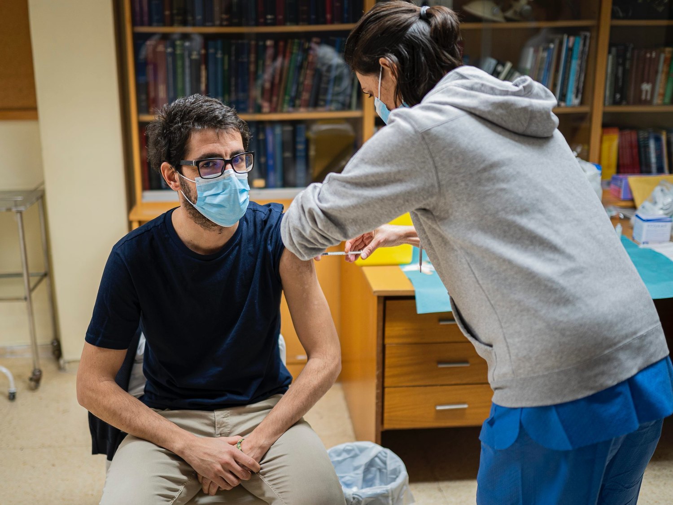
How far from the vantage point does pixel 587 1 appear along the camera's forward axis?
2.82 metres

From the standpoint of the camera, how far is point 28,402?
2773 mm

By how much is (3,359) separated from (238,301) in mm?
2045

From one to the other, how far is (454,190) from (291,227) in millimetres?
299

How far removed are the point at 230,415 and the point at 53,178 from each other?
1641mm

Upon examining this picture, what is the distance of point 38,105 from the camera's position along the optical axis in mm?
2730

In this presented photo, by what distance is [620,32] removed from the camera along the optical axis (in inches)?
112

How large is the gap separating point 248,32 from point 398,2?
167cm

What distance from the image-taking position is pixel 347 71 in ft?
9.41

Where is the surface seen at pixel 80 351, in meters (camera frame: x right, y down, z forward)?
(-1.15, 0.44, 3.01)

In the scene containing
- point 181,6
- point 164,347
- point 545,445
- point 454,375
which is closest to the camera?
point 545,445

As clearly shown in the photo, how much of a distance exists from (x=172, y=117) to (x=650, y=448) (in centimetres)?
126

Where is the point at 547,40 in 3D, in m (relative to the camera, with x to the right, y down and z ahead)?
(0.90, -0.90, 2.87)

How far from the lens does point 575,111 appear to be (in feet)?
9.62

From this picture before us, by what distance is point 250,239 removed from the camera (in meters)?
1.67

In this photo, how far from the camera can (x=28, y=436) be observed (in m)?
2.54

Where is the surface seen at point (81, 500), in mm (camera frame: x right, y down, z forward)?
(-825, 803, 2174)

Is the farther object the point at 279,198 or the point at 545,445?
the point at 279,198

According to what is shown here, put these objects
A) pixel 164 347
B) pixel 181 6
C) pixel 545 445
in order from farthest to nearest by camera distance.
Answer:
pixel 181 6, pixel 164 347, pixel 545 445

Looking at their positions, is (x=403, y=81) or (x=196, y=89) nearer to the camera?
(x=403, y=81)

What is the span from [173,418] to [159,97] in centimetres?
162

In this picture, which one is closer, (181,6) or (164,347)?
(164,347)

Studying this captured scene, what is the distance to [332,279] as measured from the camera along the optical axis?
9.45ft
